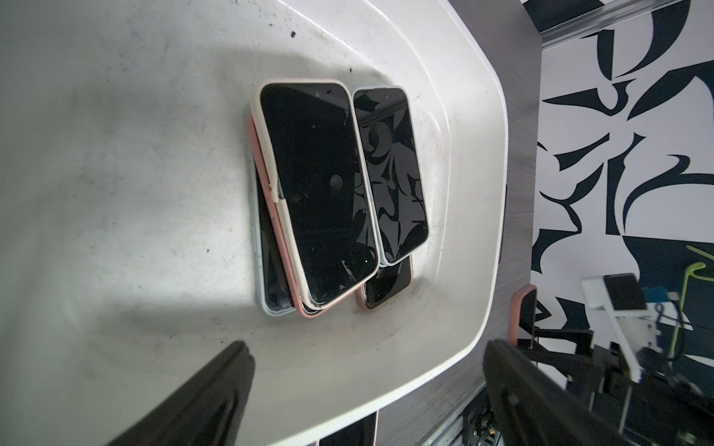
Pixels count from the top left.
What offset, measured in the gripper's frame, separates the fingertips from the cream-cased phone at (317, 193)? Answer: 3.0 centimeters to the left, 2.4 centimeters up, 9.8 centimeters forward
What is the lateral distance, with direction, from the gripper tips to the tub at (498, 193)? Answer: 15.3 centimeters to the right
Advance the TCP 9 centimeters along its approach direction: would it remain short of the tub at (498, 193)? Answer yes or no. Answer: yes
